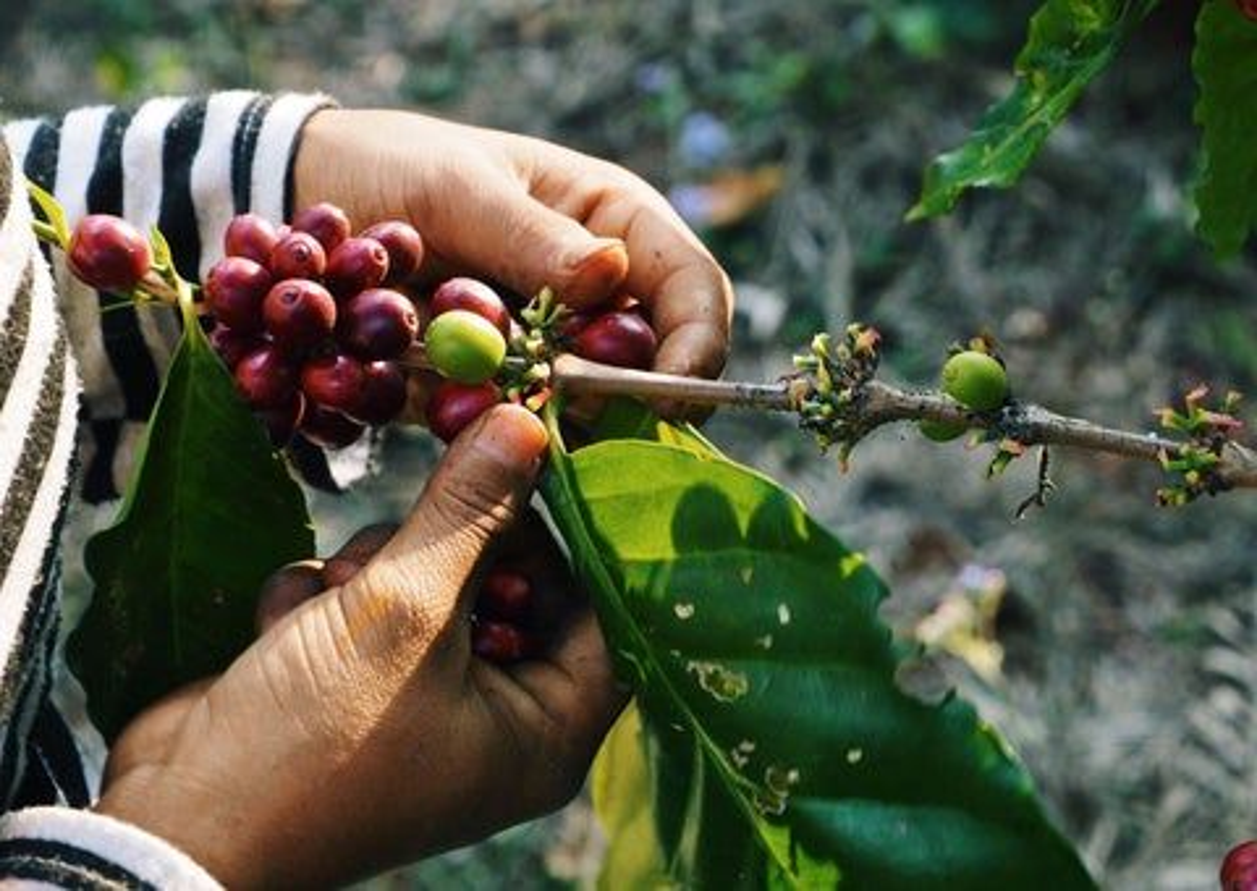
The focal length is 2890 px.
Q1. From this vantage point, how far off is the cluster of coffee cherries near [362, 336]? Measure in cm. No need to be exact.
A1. 52 cm

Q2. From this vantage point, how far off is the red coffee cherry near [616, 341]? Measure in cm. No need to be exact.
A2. 54 cm

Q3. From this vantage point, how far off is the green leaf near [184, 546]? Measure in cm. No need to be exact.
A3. 53 cm

